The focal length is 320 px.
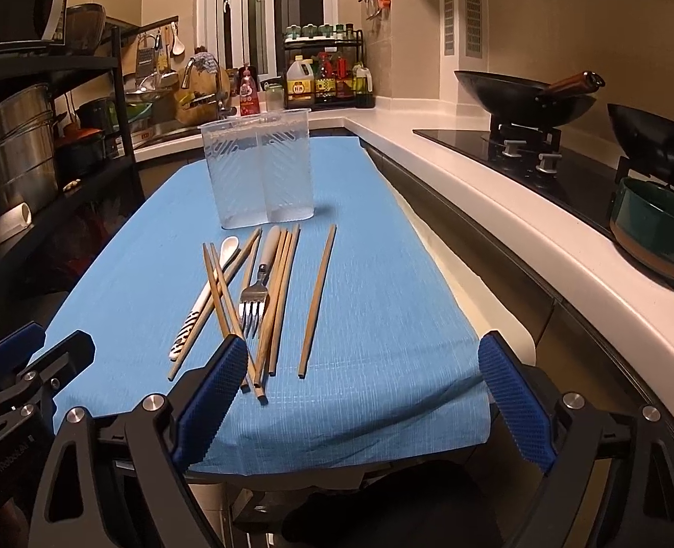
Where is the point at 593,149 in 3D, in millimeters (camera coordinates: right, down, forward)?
(687, -329, 584)

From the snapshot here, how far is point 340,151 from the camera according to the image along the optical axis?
75.4 cm

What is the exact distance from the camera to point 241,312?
0.274m

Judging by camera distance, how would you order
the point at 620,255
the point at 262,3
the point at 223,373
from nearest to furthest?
1. the point at 223,373
2. the point at 620,255
3. the point at 262,3

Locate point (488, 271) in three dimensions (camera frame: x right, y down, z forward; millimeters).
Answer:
(201, -1, 383)

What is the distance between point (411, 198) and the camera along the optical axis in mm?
608

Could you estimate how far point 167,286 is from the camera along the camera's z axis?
329 mm

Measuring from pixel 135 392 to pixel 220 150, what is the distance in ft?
1.023

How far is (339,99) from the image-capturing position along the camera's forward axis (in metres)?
1.353

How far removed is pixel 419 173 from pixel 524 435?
0.502m

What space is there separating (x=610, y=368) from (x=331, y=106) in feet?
4.885

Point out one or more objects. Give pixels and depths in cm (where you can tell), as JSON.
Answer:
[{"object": "green bowl", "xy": [668, 231]}, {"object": "striped handle", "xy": [203, 297], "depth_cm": 30.0}, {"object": "clear plastic two-compartment holder", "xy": [259, 169]}, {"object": "blue cloth", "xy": [387, 277], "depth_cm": 31.6}, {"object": "white counter", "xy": [490, 205], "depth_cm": 32.9}, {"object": "pale handle", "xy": [270, 245], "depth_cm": 37.2}]

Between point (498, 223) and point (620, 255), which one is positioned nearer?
point (620, 255)

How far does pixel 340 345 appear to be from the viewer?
0.246 metres

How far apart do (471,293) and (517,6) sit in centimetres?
110.8

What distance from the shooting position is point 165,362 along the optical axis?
23.5 centimetres

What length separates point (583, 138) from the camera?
611 millimetres

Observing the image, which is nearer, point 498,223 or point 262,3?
point 498,223
